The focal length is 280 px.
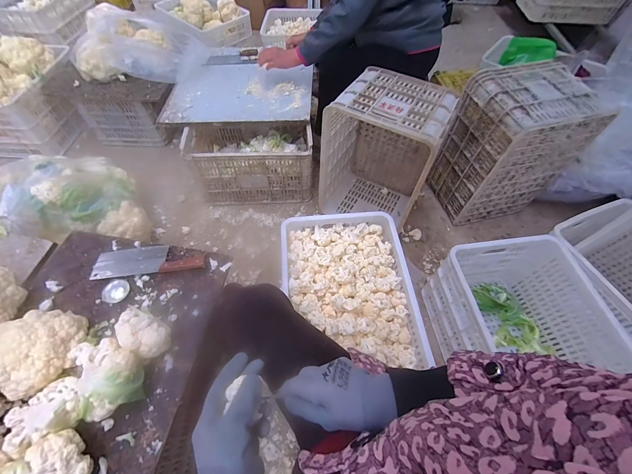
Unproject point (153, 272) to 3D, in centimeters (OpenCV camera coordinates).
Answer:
(-45.6, 10.0, 79.5)

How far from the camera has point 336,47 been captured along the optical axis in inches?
47.89

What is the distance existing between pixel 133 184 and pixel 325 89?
926 mm

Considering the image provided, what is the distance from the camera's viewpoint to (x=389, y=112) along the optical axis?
0.856 meters

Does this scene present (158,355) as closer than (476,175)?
Yes

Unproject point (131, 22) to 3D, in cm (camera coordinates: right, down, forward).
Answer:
(-91.1, -105.9, 139.8)

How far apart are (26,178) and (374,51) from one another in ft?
4.899

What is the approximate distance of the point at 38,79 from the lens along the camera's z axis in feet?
4.507

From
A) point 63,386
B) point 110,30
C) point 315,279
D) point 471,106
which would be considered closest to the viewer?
point 63,386

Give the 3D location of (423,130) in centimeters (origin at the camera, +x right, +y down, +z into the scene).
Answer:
(31.2, -30.8, 82.0)

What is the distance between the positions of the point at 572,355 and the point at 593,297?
0.639 ft

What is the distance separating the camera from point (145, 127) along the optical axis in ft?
4.705

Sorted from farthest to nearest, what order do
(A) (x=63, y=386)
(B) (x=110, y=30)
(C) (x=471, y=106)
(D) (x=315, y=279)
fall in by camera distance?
(B) (x=110, y=30) → (C) (x=471, y=106) → (D) (x=315, y=279) → (A) (x=63, y=386)

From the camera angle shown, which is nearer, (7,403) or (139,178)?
(7,403)

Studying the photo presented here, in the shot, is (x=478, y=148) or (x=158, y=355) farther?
(x=478, y=148)

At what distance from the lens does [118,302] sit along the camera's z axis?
0.743 meters

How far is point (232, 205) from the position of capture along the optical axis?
1.304 metres

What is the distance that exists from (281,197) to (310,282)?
600 millimetres

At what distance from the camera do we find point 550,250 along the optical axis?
0.903 m

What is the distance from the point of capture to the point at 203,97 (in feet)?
3.959

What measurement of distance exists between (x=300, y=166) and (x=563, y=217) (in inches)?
48.29

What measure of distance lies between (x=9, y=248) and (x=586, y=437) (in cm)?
125.2

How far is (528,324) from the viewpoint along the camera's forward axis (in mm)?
1002
